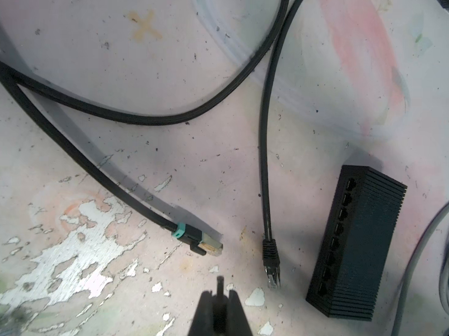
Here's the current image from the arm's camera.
[INFO] far object the plug vs the switch: switch
[INFO] the switch real width (centimetres): 7.1
